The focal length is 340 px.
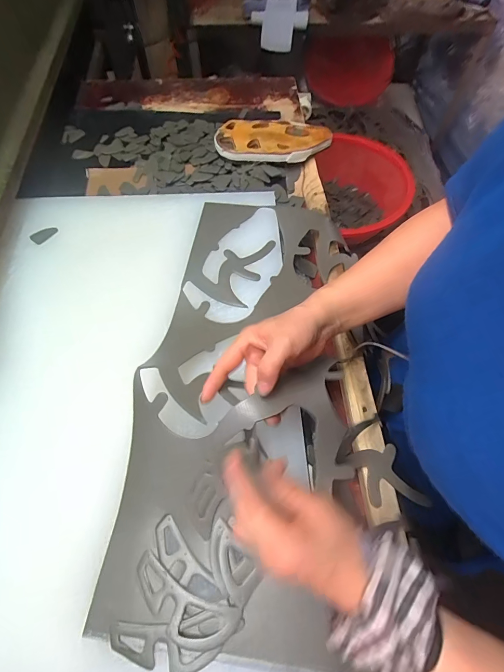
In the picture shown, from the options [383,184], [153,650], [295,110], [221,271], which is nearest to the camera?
[153,650]

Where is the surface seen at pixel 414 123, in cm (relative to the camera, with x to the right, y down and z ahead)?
(67.3, -88.0, 142.2)

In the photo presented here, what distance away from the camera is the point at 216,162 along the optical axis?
0.614 meters

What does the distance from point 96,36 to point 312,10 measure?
0.902 m

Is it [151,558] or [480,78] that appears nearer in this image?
[151,558]

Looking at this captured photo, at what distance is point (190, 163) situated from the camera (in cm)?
62.0

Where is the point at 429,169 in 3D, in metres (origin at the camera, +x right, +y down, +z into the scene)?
(0.672, -0.629, 1.299)

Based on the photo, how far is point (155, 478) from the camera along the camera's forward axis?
13.57 inches

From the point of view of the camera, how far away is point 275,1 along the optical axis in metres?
1.273

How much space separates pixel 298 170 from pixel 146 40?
94.3cm

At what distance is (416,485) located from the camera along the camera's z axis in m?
0.382

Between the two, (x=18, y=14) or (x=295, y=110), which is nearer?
(x=18, y=14)

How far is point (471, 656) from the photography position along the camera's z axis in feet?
0.761

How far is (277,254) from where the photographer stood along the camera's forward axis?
492 mm

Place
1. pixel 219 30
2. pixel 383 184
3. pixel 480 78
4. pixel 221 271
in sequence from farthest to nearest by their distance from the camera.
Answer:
pixel 480 78
pixel 219 30
pixel 383 184
pixel 221 271

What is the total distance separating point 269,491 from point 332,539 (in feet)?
0.176

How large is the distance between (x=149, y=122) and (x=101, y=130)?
0.094 m

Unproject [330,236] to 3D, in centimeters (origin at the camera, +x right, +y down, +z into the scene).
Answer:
(12.2, -15.4, 53.2)

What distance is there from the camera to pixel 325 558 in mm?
235

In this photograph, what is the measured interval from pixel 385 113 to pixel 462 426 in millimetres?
1547

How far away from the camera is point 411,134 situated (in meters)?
1.379

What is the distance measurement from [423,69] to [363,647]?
2.538m

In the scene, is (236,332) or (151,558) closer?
(151,558)
